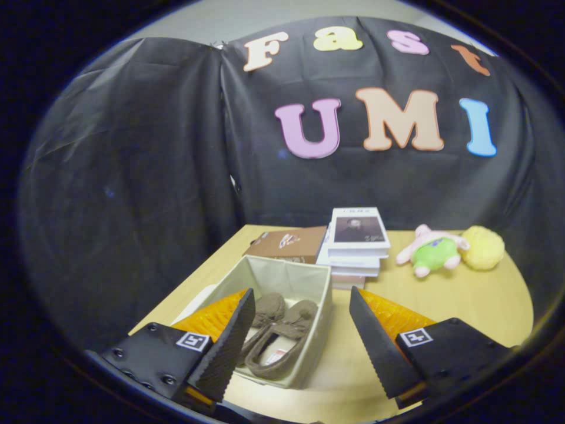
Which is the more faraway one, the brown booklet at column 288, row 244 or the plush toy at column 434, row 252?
the brown booklet
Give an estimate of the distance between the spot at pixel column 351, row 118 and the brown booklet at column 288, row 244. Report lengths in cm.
67.7 centimeters
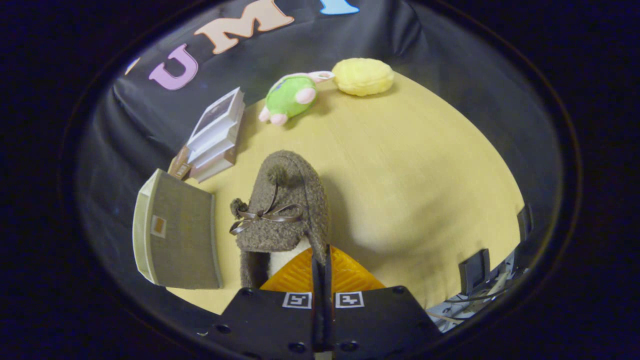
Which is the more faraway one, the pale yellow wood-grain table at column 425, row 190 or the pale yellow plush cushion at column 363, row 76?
the pale yellow plush cushion
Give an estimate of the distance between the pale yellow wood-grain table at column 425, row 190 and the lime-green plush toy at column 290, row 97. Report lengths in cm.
36.2 centimeters
